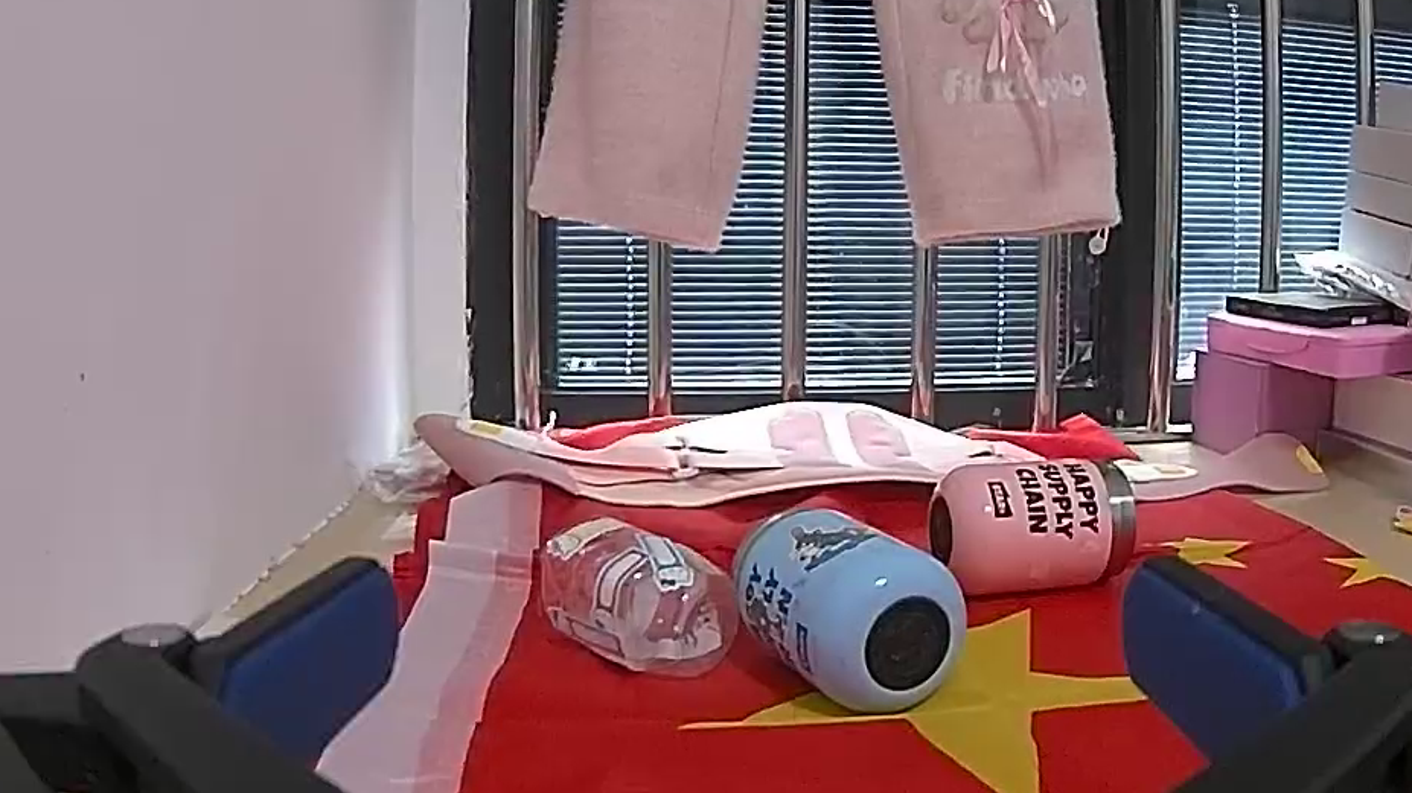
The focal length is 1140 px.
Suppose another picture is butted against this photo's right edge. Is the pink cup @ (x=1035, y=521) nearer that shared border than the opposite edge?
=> Yes.
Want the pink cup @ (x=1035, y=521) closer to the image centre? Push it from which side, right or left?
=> Right.
